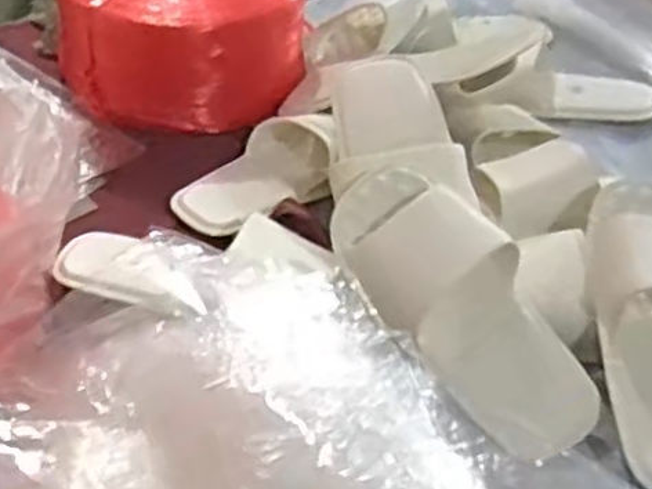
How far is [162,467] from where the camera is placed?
18.92 inches

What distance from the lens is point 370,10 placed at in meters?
0.933

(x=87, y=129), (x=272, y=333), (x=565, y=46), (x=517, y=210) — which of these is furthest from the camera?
(x=565, y=46)

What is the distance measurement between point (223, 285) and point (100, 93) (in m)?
0.326

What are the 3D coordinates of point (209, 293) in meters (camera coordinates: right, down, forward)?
(-0.082, 0.034, 0.602)

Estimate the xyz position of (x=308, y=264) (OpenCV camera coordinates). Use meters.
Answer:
(-0.015, 0.015, 0.654)

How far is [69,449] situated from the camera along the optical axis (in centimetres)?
44.6

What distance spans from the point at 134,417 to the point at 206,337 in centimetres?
7.5

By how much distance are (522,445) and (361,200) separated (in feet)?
0.668

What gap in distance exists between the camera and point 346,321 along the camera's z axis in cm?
56.5

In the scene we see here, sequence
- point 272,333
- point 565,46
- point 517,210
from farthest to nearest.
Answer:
1. point 565,46
2. point 517,210
3. point 272,333

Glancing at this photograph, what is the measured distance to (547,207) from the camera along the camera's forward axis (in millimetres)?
717

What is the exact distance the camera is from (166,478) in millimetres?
476

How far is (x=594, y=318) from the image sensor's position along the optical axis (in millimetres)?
647

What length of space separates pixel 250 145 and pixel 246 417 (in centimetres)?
37.3

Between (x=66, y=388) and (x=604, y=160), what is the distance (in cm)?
53.6

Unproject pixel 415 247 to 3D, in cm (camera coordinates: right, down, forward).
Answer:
(5.9, 0.3, 63.4)

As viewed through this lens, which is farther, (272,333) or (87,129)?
(87,129)

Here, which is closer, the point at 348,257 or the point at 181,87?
the point at 348,257

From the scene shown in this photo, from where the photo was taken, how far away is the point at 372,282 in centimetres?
64.3

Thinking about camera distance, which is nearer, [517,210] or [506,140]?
[517,210]

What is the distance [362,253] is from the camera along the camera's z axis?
646 millimetres

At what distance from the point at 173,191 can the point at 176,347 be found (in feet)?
0.806
